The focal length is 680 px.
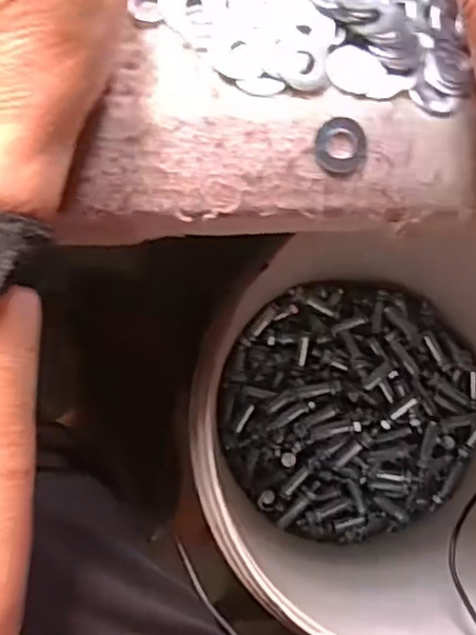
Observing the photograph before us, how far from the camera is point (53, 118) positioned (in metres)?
0.22

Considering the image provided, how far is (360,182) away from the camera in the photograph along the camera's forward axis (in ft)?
0.88

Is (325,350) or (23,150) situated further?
(325,350)

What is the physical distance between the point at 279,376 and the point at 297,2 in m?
0.46

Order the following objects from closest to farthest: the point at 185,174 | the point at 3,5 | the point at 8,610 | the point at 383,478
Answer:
1. the point at 3,5
2. the point at 8,610
3. the point at 185,174
4. the point at 383,478

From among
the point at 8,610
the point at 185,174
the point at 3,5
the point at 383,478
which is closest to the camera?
the point at 3,5

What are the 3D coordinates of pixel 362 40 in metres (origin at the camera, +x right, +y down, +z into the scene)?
(0.052, -0.113, 0.274)

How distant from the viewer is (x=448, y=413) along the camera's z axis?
0.68 metres

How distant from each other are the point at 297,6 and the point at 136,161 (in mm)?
90

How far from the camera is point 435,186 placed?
270 millimetres

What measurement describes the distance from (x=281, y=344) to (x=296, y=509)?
16.2 centimetres

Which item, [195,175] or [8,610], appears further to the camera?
[195,175]

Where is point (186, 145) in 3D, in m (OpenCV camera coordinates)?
(-0.018, -0.066, 0.266)

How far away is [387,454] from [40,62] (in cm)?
52.5

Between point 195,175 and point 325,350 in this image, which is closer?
point 195,175

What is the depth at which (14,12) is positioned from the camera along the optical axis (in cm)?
21.3

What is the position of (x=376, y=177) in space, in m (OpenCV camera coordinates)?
(0.056, -0.056, 0.268)

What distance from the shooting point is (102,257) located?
0.81m

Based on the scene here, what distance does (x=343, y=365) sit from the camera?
664mm

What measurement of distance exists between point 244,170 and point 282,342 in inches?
16.42

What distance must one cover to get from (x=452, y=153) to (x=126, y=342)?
0.63m

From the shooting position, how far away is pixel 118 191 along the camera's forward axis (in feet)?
0.87

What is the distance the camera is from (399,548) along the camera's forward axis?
666 mm
